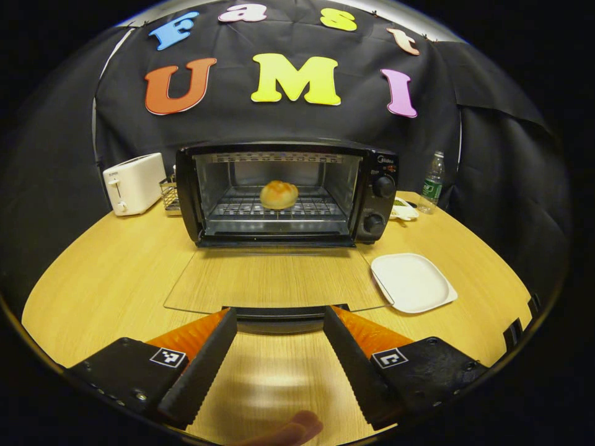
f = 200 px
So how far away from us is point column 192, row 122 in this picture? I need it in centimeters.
Approx. 55.1 cm

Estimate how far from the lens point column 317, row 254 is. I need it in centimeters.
Approx. 33.0 cm

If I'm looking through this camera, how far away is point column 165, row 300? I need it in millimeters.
Approx. 208 mm

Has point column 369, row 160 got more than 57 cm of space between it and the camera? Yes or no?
No

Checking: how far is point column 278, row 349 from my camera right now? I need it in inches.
Approx. 6.7 in

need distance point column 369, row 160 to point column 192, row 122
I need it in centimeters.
Approx. 63.9 cm

